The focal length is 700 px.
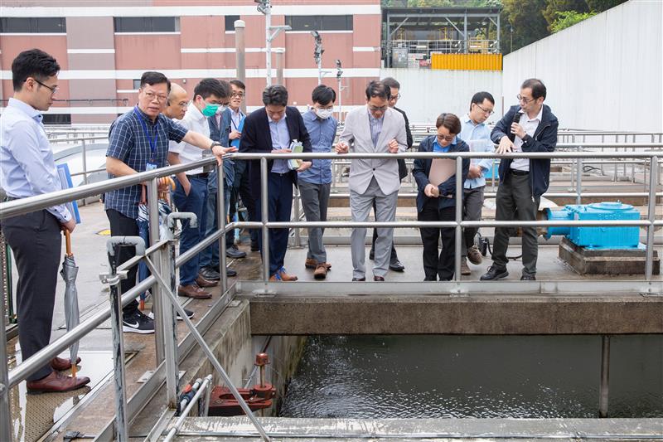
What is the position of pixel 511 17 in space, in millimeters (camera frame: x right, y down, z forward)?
(15035, -17005, 58656)

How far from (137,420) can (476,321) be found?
315 centimetres

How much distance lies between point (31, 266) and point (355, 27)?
44400mm

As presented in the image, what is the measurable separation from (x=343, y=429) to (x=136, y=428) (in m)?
0.98

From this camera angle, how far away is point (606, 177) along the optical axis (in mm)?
15109

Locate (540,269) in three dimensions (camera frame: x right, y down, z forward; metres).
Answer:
(2.00, 0.46, 6.73)

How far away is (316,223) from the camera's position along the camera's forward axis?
18.5ft

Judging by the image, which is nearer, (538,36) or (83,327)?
(83,327)

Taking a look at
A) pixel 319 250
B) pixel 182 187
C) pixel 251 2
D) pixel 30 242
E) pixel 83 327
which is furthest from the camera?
pixel 251 2

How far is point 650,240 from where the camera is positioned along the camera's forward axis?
18.6ft

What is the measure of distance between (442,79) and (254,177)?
40579mm

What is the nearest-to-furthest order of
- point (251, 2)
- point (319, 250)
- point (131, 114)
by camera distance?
point (131, 114) < point (319, 250) < point (251, 2)

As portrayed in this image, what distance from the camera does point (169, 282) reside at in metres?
3.64

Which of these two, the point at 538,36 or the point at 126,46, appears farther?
the point at 538,36

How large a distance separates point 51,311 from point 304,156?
8.20 ft

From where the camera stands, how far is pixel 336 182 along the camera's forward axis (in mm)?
14086

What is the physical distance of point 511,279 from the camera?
6.24m

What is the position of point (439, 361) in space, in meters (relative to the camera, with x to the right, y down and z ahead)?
(1.36, 1.77, 8.83)

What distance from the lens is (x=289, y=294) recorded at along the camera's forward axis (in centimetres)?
589

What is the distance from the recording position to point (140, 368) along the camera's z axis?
390cm

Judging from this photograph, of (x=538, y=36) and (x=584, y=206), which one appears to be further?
(x=538, y=36)

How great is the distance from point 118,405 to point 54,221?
3.87 ft

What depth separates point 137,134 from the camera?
4402mm
